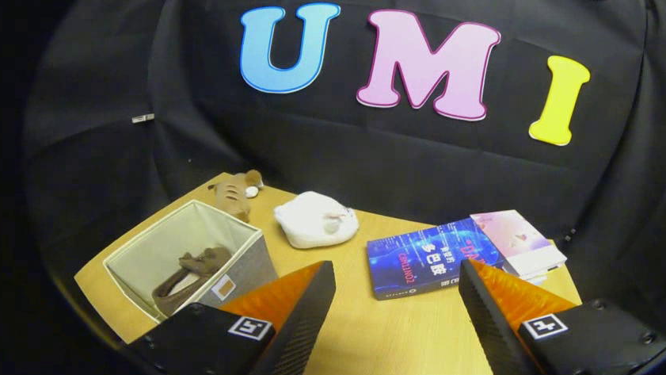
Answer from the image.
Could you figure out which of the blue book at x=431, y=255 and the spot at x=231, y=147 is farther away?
the spot at x=231, y=147
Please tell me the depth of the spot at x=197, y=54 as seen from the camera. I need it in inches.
30.6 inches
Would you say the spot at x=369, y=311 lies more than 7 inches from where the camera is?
yes
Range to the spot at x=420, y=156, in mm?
702 millimetres
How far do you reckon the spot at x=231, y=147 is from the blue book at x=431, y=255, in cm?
81.0 centimetres
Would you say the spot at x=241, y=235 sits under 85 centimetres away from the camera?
yes
